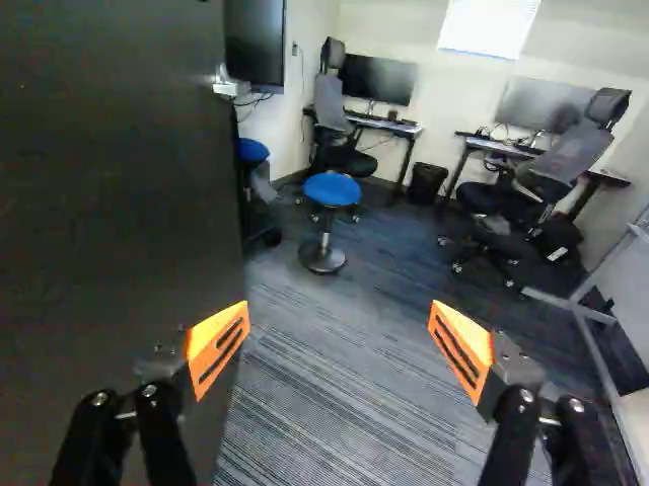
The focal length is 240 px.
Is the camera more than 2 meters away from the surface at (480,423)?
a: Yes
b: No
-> b
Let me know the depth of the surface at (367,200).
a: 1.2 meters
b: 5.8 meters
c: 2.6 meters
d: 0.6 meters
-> c
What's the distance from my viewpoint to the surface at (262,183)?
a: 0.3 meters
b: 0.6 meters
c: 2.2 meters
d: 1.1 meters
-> c
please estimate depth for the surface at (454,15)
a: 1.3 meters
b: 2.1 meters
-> b
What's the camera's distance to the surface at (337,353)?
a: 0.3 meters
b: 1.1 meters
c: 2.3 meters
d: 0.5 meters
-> b
